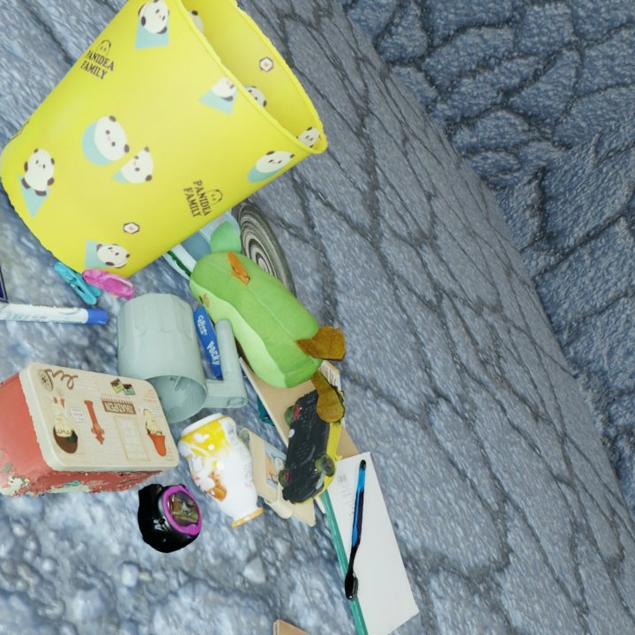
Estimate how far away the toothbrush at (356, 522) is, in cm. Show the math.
Edges: (360, 461), (350, 600)
Physical size across the view ≈ 16.3 cm
Size in pixels = √((360 - 350)² + (600 - 461)²) = 139 px
Focal length ≈ 810 px
Depth = focal length · physical size / size in pixels = 810 · 16.3 / 139 = 95.0 cm
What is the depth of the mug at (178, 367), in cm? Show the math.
Edges: (117, 364), (240, 364)
Physical size across the view ≈ 12.0 cm
Size in pixels = 240 - 117 = 123 px
Depth = focal length · physical size / size in pixels = 810 · 12.0 / 123 = 79.0 cm
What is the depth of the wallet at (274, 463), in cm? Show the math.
Edges: (243, 428), (302, 522)
Physical size across the view ≈ 12.5 cm
Size in pixels = √((302 - 243)² + (522 - 428)²) = 111 px
Depth = focal length · physical size / size in pixels = 810 · 12.5 / 111 = 91.2 cm
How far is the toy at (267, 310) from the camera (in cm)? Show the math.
Edges: (194, 265), (344, 413)
Physical size across the view ≈ 22.8 cm
Size in pixels = √((344 - 194)² + (413 - 265)²) = 211 px
Depth = focal length · physical size / size in pixels = 810 · 22.8 / 211 = 87.5 cm
